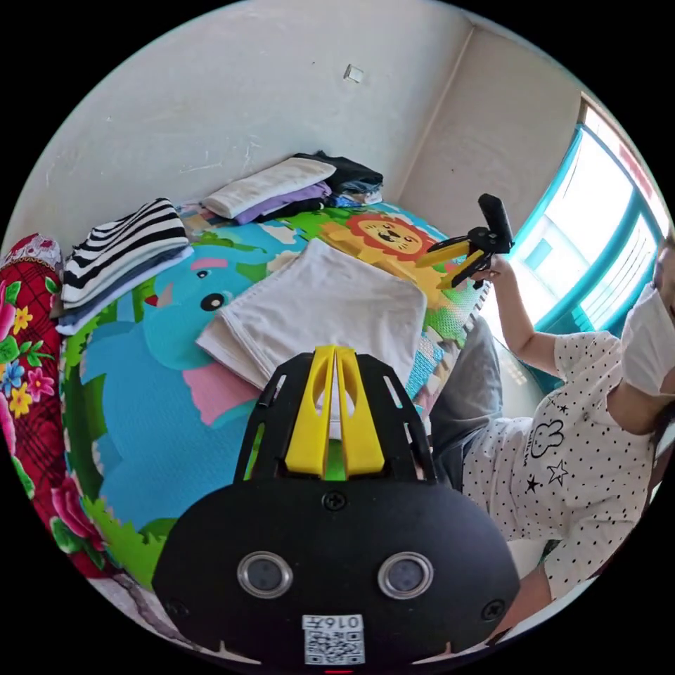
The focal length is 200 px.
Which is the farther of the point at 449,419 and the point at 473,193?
the point at 473,193

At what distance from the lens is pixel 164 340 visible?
273mm

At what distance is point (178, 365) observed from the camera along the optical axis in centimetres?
26.0

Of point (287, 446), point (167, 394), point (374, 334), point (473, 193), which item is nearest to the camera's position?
point (287, 446)

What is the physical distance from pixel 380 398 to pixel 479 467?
0.54m

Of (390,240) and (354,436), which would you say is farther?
(390,240)

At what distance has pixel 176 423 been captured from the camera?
0.21 metres

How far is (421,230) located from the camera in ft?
2.68

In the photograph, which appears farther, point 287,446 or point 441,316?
point 441,316

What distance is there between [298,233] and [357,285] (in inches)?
11.78

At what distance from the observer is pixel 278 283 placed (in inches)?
15.66

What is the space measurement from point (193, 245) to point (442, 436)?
3.345 feet

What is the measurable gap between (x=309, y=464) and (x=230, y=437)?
0.782 feet

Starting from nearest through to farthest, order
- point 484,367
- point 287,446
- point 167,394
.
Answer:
1. point 287,446
2. point 167,394
3. point 484,367

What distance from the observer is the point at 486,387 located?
57.9 cm

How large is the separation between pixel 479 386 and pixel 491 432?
19.1cm

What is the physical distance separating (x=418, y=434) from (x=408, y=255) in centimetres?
69.3

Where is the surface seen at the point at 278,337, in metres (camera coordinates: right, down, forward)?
(-0.105, -0.012, 0.325)

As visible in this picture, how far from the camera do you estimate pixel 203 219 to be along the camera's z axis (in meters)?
0.53

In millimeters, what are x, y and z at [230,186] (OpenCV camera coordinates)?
(-432, -618, 551)

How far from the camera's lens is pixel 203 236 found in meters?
0.47

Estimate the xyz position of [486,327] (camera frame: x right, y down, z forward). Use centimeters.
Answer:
(57.6, -6.9, 65.1)

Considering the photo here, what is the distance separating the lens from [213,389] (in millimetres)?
260
